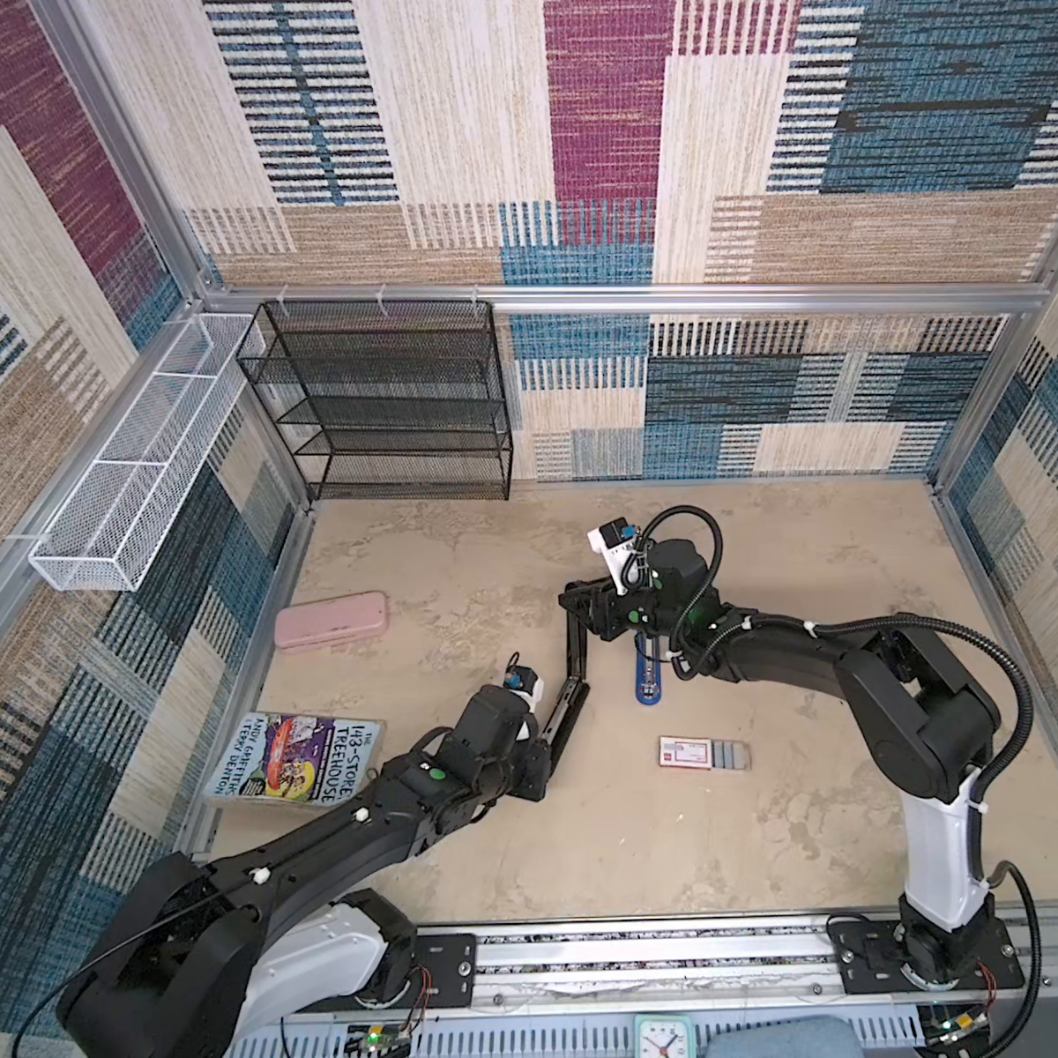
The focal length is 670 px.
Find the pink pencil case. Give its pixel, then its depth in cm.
(361, 614), 103.0 cm
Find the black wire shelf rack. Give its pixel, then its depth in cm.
(378, 400), 113.3 cm
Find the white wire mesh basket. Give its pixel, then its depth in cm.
(121, 513), 73.2 cm
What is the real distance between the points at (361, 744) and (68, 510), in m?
0.43
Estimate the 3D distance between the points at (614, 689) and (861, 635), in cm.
45.5
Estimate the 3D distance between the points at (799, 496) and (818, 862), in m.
0.64
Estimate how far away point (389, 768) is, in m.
0.62
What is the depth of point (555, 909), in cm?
79.0
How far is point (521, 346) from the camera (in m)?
1.06
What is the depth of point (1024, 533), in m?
1.06
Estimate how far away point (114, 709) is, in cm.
77.9
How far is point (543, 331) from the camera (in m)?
1.04
